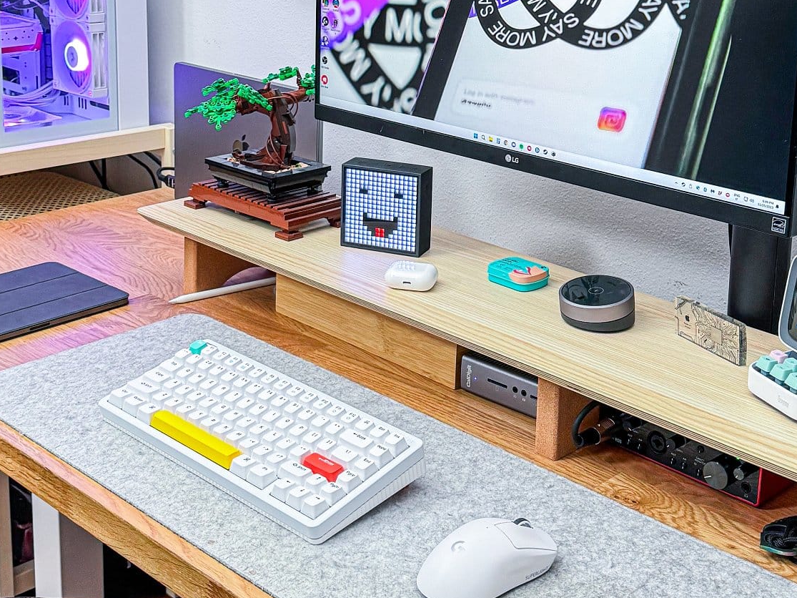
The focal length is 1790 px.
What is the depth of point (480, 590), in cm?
153.6
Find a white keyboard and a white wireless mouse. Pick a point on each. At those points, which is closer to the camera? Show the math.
White keyboard: pixel (267, 437), depth ~ 172.9 cm
White wireless mouse: pixel (484, 561), depth ~ 154.1 cm
Comparison: 154.1 < 172.9
Answer: white wireless mouse
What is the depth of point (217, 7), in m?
2.74
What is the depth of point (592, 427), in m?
1.80
